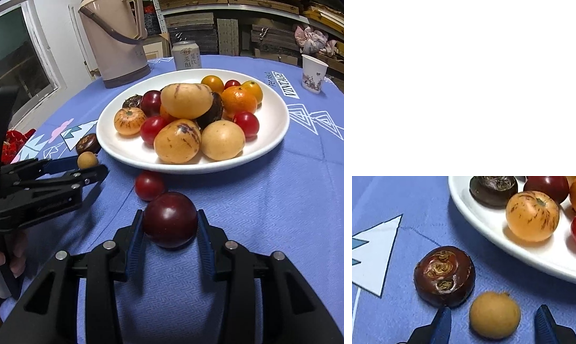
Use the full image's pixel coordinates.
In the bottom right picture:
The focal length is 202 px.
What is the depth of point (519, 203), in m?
0.131
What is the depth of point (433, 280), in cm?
11.9
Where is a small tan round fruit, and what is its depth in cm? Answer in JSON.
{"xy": [494, 315], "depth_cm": 10.3}
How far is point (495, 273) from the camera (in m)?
0.146
